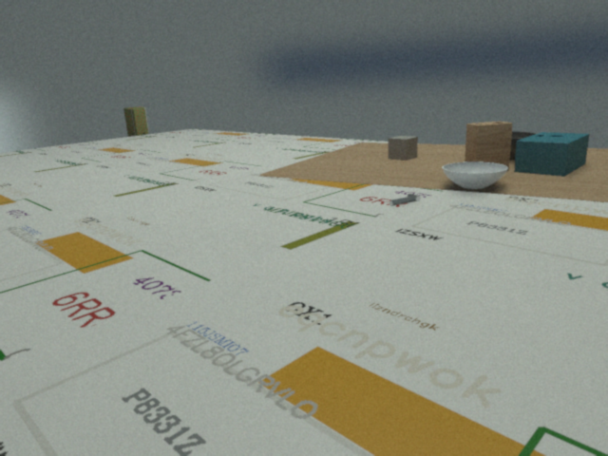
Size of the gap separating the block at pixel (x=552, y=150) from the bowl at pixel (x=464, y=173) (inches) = 3.2
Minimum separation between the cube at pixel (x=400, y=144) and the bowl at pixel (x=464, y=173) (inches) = 7.9
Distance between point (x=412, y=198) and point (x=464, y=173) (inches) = 3.5
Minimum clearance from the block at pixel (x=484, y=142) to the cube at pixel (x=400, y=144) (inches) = 5.6
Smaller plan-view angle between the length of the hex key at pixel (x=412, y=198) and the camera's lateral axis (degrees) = 27
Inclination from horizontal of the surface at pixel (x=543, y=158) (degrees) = 90
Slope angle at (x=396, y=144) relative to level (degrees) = 90
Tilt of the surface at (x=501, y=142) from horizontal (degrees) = 90
